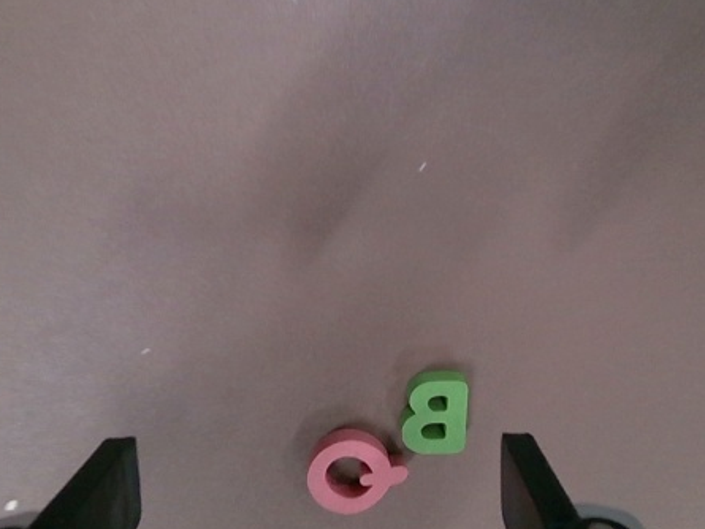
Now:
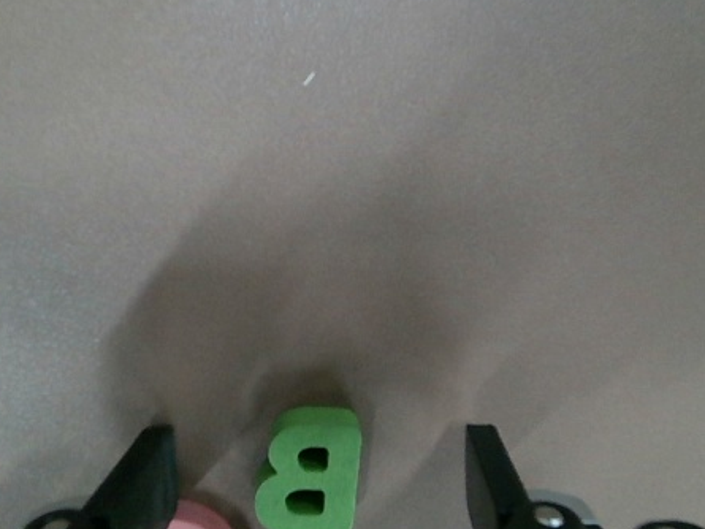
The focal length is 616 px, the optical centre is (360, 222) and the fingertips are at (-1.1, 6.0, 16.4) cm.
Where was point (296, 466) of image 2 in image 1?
[426, 408]
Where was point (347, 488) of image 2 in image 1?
[460, 421]
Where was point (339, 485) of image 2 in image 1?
[455, 419]
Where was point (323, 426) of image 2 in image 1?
[444, 383]
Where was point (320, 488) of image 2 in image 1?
[443, 422]
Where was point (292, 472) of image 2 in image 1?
[424, 412]
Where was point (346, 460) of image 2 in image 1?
[458, 403]
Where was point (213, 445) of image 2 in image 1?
[368, 393]
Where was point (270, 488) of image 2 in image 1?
[410, 423]
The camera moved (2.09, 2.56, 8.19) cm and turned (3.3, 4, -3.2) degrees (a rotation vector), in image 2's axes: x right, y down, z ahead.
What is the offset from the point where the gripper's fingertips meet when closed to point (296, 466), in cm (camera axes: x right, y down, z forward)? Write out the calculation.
Same point in image 1: (426, 408)
Lens distortion: small
With the camera's turn undone = (426, 408) rotated by (-3.3, -4, 3.2) degrees = (372, 449)
Parallax in x = 372 - 296 = 76 px
Pixels from centre = 372 - 360 = 12 px
Depth = (focal length * move right - pixels from centre * move ahead) / parallax = (616 * 2.09 - 12 * 8.19) / 76 = (1287.44 - 98.28) / 76 = 1189.16 / 76 = 15.6 cm
Right of the camera = (x - centre x) * depth / focal length = (296 - 360) * 15.6 / 616 = -1.6 cm
Down from the camera = (y - centre y) * depth / focal length = (466 - 222) * 15.6 / 616 = 6.2 cm
From the fingertips = (right, down, depth) - fingertips = (-1.6, 6.2, 15.6) - (-1.1, 6.0, 16.4) = (-0.5, 0.2, -0.8) cm
Between the fingers? yes
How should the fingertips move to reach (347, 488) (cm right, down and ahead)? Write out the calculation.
Same point in image 1: (460, 421)
Lens distortion: small
With the camera's turn undone = (460, 421) rotated by (-3.3, -4, 3.2) degrees = (406, 463)
Parallax in x = 406 - 347 = 59 px
Pixels from centre = 406 - 360 = 46 px
Depth = (focal length * move right - pixels from centre * move ahead) / parallax = (616 * 2.09 - 46 * 8.19) / 59 = (1287.44 - 376.74) / 59 = 910.7 / 59 = 15.4 cm
Right of the camera = (x - centre x) * depth / focal length = (347 - 360) * 15.4 / 616 = -0.3 cm
Down from the camera = (y - centre y) * depth / focal length = (488 - 222) * 15.4 / 616 = 6.7 cm
From the fingertips = (right, down, depth) - fingertips = (-0.3, 6.7, 15.4) - (-1.1, 6.0, 16.4) = (0.8, 0.7, -1.0) cm
Between the fingers? yes
